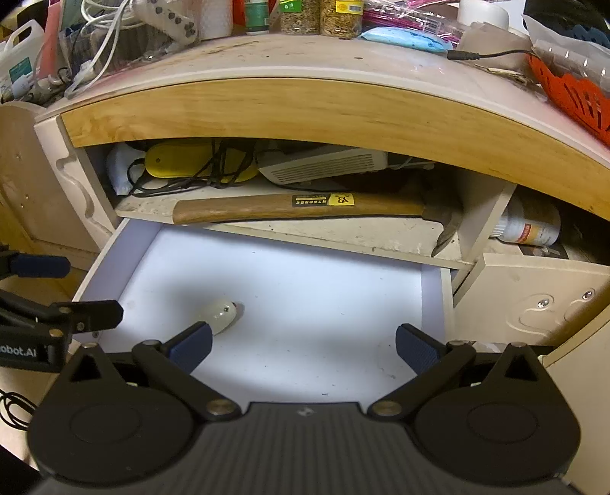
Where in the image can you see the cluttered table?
(305, 57)

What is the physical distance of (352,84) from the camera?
0.152 meters

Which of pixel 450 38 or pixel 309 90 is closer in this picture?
pixel 309 90

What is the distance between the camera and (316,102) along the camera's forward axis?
167mm

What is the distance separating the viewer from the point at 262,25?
0.333 metres

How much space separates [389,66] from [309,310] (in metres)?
0.272

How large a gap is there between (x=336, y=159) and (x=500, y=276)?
20.9cm

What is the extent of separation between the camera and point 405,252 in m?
0.279

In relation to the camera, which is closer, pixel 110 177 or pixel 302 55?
pixel 302 55

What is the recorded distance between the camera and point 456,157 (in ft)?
0.560

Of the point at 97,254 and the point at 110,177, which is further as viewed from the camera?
the point at 97,254

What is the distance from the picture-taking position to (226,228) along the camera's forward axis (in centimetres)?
31.2

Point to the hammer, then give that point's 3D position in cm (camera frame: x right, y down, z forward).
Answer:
[301, 206], at (-0.1, -5.2, 29.1)

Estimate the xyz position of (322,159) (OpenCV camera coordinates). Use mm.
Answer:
(22, -105, 293)

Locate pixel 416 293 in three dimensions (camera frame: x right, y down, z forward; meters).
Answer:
(0.148, 0.049, 0.346)

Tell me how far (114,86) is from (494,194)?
365mm

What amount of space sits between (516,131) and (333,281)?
0.274 metres

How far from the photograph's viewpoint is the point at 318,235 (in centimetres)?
29.5

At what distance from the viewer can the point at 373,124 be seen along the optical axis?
0.559 ft
